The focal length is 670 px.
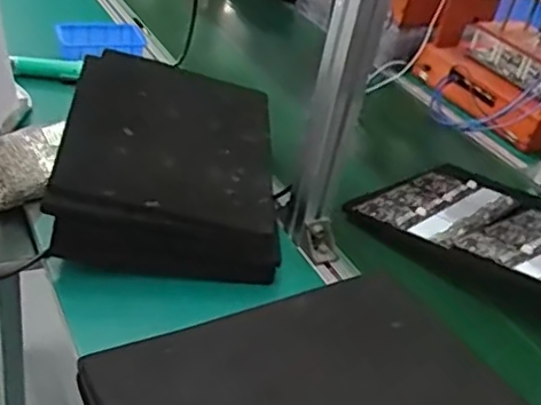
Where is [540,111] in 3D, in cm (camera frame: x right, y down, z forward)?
(45.1, -15.2, 116.7)

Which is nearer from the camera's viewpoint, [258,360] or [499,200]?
[258,360]

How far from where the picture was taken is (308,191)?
81.9 cm

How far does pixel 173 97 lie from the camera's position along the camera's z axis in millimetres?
900

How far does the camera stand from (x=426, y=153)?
55.99 inches

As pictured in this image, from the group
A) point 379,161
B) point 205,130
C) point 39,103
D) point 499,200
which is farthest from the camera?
point 379,161

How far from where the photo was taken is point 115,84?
0.882m

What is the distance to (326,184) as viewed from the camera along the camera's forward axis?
0.813 metres

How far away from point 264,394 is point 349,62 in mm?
361

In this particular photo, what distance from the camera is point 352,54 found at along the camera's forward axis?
2.354 ft

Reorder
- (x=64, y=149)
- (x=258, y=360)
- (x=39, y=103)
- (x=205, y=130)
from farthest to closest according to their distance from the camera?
1. (x=39, y=103)
2. (x=205, y=130)
3. (x=64, y=149)
4. (x=258, y=360)

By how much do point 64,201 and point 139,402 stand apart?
0.253 m

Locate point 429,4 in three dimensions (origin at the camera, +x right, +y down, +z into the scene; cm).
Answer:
(32.0, -40.3, 140.8)

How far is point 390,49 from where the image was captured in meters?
1.414

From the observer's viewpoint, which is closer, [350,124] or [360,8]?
[360,8]

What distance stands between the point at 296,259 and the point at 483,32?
0.771 metres

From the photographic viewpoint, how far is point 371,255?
0.876m

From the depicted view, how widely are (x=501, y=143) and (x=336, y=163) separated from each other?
0.517 m

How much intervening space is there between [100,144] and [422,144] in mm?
826

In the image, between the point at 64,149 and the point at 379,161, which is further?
the point at 379,161

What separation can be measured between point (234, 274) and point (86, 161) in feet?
0.692

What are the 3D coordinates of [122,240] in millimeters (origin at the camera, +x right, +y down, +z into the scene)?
(-161, 41, 716)

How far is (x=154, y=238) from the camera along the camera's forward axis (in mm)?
724
